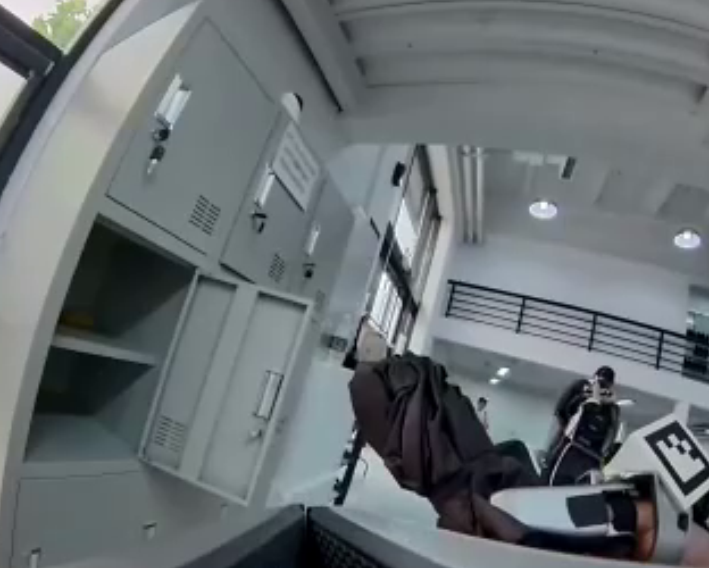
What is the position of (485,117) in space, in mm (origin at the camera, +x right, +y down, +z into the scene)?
(688, -876, 1735)

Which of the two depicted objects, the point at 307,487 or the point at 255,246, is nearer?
the point at 255,246

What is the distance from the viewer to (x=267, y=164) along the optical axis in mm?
798

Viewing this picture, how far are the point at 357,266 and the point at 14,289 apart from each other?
1270 millimetres

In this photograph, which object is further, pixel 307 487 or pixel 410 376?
pixel 307 487

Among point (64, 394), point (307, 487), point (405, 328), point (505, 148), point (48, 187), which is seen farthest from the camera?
point (405, 328)

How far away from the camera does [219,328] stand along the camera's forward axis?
63.1 centimetres

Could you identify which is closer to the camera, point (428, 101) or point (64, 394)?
point (64, 394)

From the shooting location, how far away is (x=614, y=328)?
5.931 m

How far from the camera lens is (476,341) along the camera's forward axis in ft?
21.606

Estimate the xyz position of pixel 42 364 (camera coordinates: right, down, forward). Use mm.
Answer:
(-458, 105, 370)

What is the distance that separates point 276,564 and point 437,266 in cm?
683.0

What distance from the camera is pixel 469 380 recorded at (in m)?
6.492

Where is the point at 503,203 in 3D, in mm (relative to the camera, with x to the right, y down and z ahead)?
(2843, -1574, 6511)

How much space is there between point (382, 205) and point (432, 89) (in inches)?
46.52

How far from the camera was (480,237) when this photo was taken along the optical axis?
6980 millimetres

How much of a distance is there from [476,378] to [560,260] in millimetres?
2860

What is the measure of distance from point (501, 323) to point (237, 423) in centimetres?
676.2

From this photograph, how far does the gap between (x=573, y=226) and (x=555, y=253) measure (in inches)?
26.69

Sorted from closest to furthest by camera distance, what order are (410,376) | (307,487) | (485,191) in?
1. (410,376)
2. (307,487)
3. (485,191)

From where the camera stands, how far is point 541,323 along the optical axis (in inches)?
251.15

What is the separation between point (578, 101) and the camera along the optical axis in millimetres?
1552

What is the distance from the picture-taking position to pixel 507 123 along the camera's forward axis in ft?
5.504
